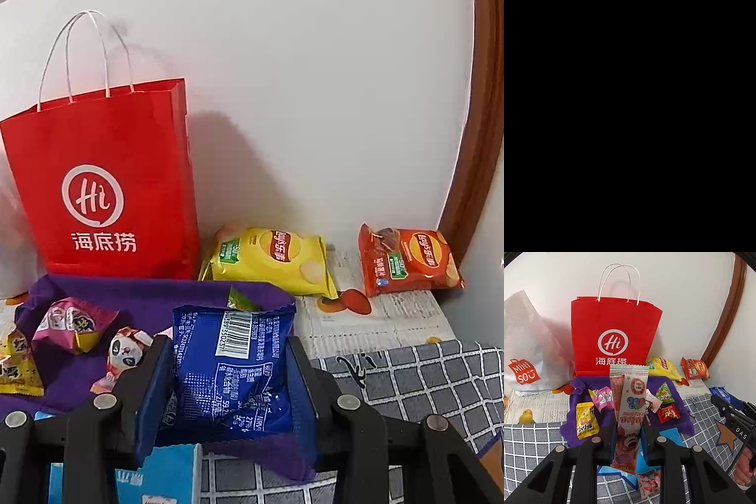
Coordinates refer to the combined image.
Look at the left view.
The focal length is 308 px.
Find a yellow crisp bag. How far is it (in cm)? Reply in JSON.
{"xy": [271, 258], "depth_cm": 42.0}
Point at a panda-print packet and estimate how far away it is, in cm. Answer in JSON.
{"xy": [127, 350], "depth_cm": 27.2}
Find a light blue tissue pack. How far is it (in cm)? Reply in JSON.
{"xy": [167, 495], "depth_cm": 17.5}
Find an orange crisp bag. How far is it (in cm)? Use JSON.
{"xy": [407, 258], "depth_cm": 42.5}
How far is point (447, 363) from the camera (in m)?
0.311
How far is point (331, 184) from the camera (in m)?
0.454
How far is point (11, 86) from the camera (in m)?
0.330
